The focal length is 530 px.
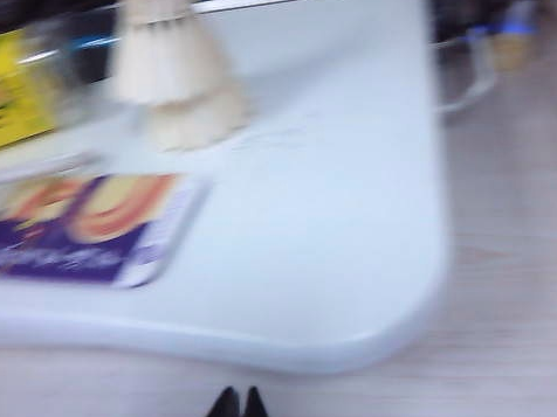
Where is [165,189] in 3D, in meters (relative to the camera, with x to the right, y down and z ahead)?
(-0.055, -0.009, 0.262)

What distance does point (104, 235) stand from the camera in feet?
0.803

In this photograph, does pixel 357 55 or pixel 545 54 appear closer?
pixel 357 55

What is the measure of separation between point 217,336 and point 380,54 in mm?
210

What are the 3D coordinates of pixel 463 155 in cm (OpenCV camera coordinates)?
(11.6, -3.3, 32.9)

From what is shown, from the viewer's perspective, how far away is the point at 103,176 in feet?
0.923

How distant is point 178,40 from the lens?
0.861 feet

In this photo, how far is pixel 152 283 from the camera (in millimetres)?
222

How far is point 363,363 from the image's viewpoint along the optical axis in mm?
187

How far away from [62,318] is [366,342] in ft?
0.405

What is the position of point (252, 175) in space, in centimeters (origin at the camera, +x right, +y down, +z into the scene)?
(-1.3, -1.6, 26.2)

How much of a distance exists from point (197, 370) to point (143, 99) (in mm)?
137

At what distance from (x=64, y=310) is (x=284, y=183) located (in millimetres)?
108

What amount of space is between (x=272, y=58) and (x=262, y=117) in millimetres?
72

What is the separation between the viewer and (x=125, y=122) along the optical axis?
0.332 meters

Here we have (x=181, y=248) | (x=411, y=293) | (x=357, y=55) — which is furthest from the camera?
(x=357, y=55)

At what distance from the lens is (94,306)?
220mm

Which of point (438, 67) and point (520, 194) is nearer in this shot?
point (520, 194)

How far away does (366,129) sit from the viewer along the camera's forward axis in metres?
0.270

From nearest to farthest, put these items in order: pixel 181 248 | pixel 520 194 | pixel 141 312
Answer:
pixel 141 312 → pixel 181 248 → pixel 520 194

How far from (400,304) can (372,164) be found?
81mm

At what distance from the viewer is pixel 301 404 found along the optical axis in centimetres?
23.1

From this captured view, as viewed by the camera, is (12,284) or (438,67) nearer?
(12,284)
